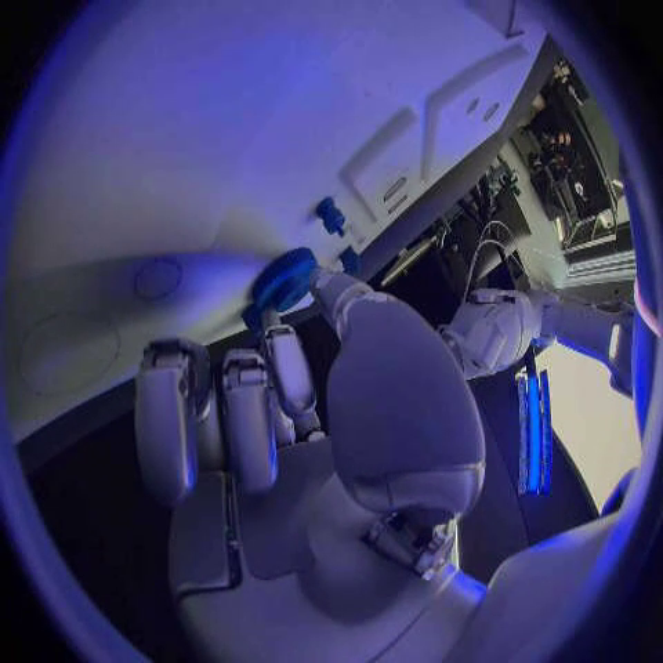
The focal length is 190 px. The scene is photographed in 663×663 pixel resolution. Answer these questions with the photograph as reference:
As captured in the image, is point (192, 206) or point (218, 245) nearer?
point (192, 206)

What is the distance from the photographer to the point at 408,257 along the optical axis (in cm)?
146.6

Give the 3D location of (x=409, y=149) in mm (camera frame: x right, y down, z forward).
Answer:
(57, -100, 97)

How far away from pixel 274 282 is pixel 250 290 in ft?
0.079

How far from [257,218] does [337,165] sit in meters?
0.049

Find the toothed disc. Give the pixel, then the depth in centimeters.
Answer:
[283,281], 13.9 centimeters

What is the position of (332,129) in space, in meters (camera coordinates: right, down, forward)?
(0.003, -0.070, 0.063)

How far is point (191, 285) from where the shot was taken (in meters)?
0.085

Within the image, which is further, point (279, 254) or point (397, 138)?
point (279, 254)

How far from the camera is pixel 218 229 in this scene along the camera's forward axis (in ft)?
0.235

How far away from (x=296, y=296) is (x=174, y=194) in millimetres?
121

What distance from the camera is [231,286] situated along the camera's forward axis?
11.6cm

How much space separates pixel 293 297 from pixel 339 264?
0.108 m

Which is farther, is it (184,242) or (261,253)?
(261,253)

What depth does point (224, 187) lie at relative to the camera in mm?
56

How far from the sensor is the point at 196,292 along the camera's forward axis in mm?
92

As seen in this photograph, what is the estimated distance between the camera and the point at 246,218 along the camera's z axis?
7.9cm

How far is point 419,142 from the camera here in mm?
96
